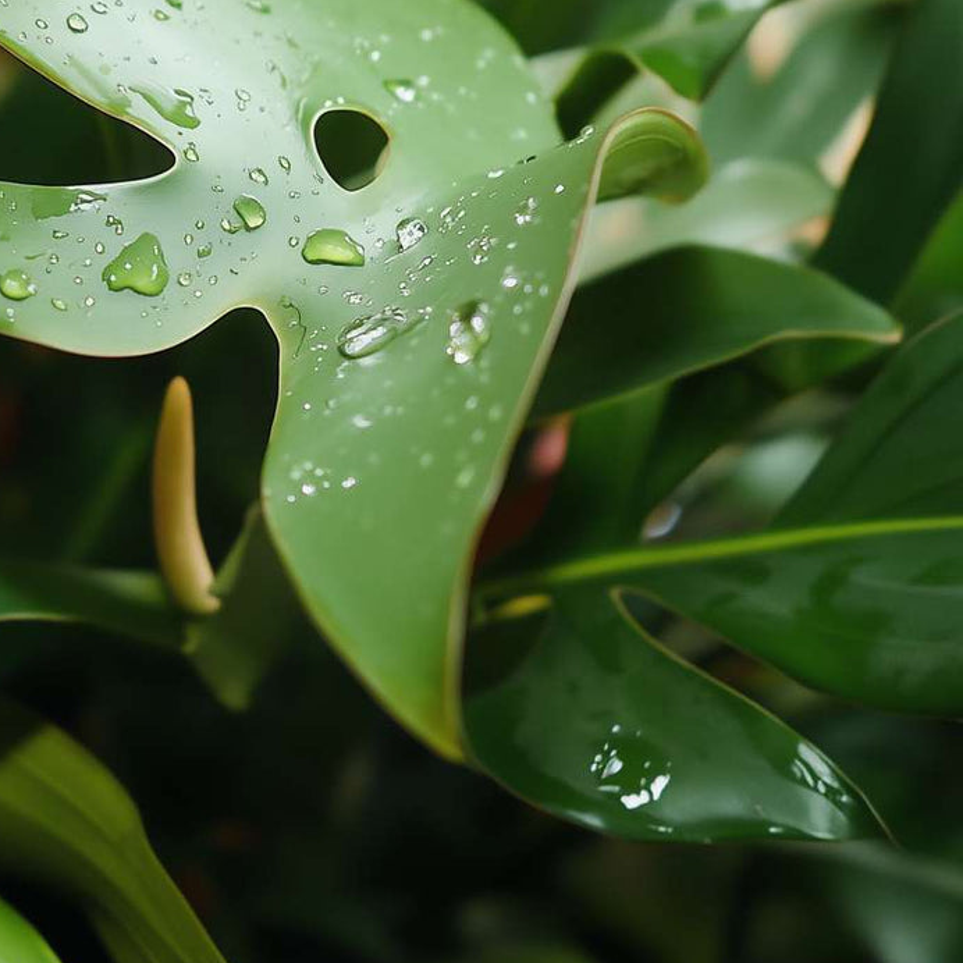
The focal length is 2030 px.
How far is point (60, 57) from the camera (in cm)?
29.2
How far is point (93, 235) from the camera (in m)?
0.285
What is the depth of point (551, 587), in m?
0.357
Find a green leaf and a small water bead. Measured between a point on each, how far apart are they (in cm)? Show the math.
Green leaf: pixel (262, 226), depth ≈ 28.7 cm
Small water bead: pixel (376, 333), depth ≈ 26.5 cm
Gap in the image plane ≈ 2.0 cm
Depth gap = 28.7 − 26.5 = 2.2 cm
Distance = √(gap in the image plane² + depth gap²) = √(2.0² + 2.2²) = 3.0 cm
